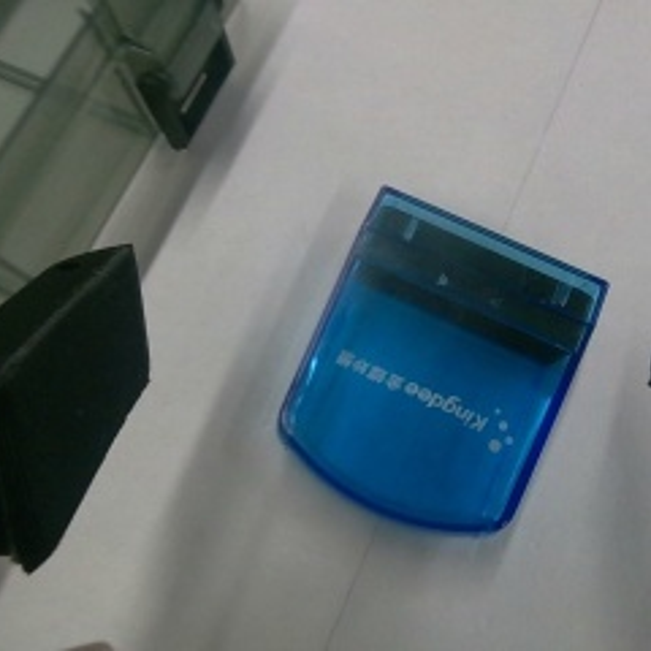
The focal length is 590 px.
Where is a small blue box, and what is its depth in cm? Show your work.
Location: (443, 375)
Endpoints: (376, 511), (494, 235)
Apparent size = √((494 - 376)² + (511 - 235)²) = 300 px
Real size ≈ 5.9 cm
Distance from the camera = focal length × real size / apparent size = 590 × 5.9 / 300 = 11.6 cm
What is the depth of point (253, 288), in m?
0.136
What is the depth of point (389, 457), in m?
0.109
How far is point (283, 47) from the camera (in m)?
0.154
